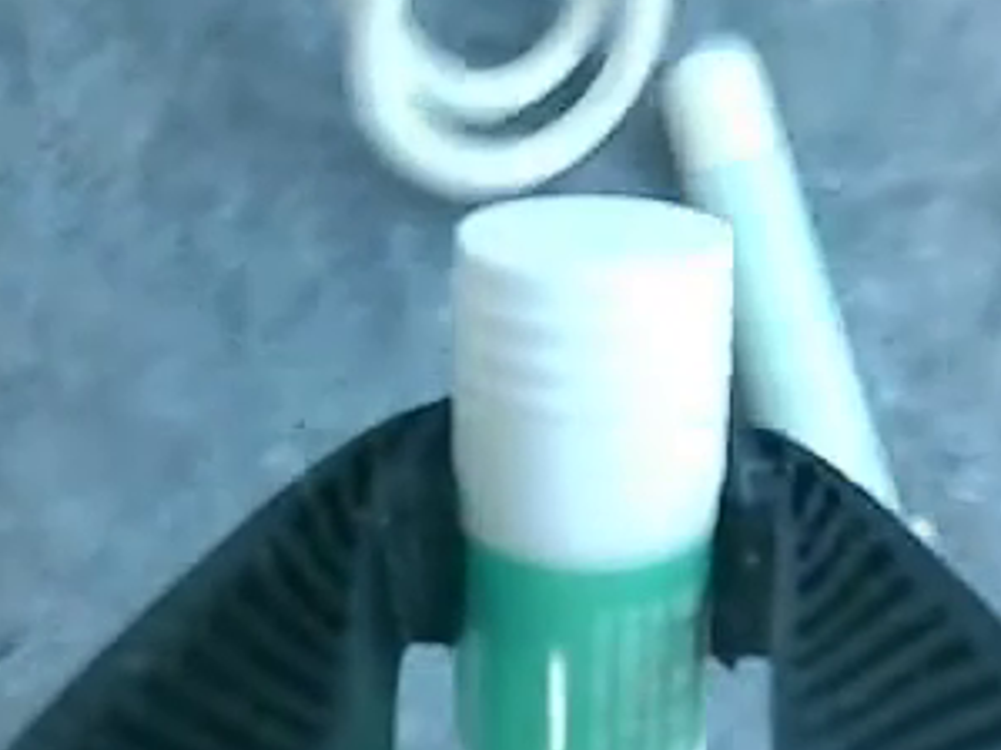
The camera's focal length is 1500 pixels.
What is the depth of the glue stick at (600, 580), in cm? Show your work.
Physical span ≈ 1.9 cm
Edges: (467, 580), (708, 580)
Span in the image = 708 - 467 = 241 px
Distance from the camera = focal length * physical span / span in the image = 1500 * 1.9 / 241 = 11.8 cm
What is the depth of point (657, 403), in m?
0.113
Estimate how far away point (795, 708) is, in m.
0.094
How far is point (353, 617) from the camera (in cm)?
10.1
